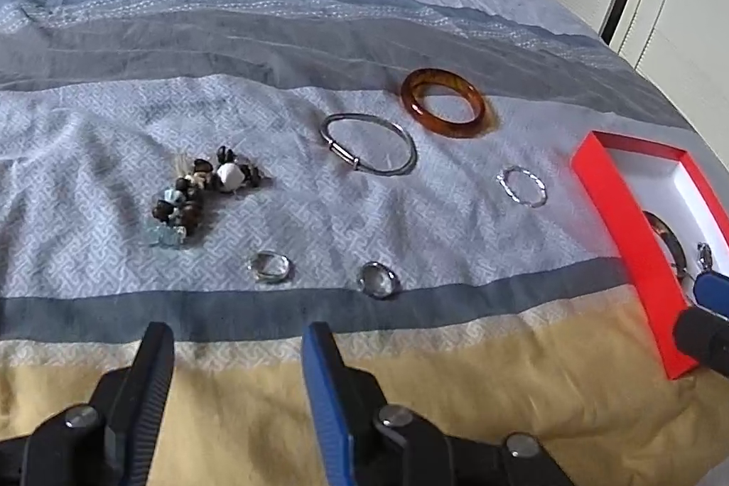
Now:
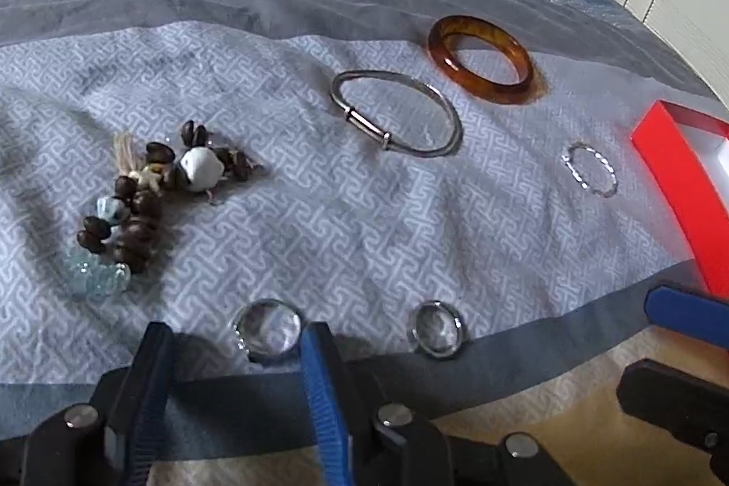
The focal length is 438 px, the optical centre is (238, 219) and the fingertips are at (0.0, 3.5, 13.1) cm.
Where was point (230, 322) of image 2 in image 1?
[246, 263]
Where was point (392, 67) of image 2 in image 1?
[369, 110]
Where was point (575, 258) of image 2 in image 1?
[495, 247]
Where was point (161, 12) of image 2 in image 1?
[201, 65]
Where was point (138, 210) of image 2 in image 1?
[191, 198]
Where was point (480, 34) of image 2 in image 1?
[446, 82]
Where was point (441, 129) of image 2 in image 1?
[400, 156]
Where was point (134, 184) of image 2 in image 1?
[188, 183]
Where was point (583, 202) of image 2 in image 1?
[508, 209]
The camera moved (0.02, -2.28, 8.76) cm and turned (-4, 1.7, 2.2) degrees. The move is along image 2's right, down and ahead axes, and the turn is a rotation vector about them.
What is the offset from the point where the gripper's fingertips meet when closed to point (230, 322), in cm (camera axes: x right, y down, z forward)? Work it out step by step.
In image 1: (246, 263)
Lens distortion: small
Without the rotation = (246, 263) rotated by (4, -1.7, -2.2) degrees = (234, 232)
Parallax in y = 232 − 322 = -90 px
Pixels from centre = 232 − 219 = 13 px
Depth = (focal length × move down − pixels from centre × move ahead) / parallax = (438 × (-2.28) − 13 × 8.76) / (-90) = (-998.64 − 113.88) / (-90) = -1112.52 / (-90) = 12.4 cm
Right of the camera = (x − centre x) × depth / focal length = (230 − 238) × 12.4 / 438 = -0.2 cm
Down from the camera = (y − centre y) × depth / focal length = (322 − 219) × 12.4 / 438 = 2.9 cm
Offset = (right, down, depth) − fingertips = (-0.2, 2.9, 12.4) − (0.0, 3.5, 13.1) = (-0.2, -0.6, -0.7) cm
Between the fingers? yes
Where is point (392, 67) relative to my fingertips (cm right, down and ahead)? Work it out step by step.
In image 1: (369, 110)
Lens distortion: too large to triangulate
Estimated depth ≈ 22.2 cm
Right of the camera ≈ 8.6 cm
Down from the camera ≈ -8.5 cm
Offset = (right, down, depth) − fingertips = (8.6, -8.5, 22.2) − (0.0, 3.5, 13.1) = (8.6, -12.0, 9.1) cm
Between the fingers? no
